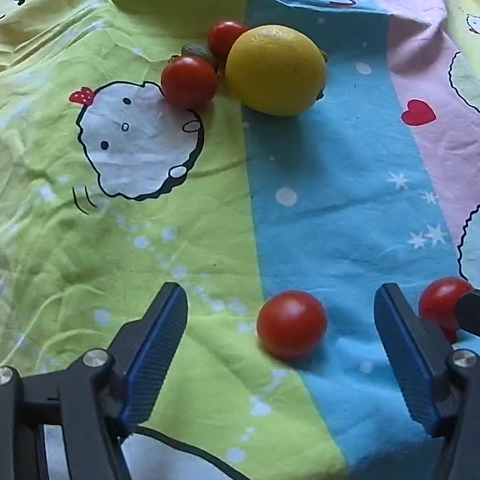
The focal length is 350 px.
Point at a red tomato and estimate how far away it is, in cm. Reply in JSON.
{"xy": [292, 317], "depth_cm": 13.2}
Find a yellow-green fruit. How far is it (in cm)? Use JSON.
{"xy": [273, 68], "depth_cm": 17.0}
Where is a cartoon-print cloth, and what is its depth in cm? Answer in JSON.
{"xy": [24, 189], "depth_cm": 12.4}
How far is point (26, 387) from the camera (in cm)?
6.1
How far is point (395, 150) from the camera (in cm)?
22.1
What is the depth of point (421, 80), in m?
0.258
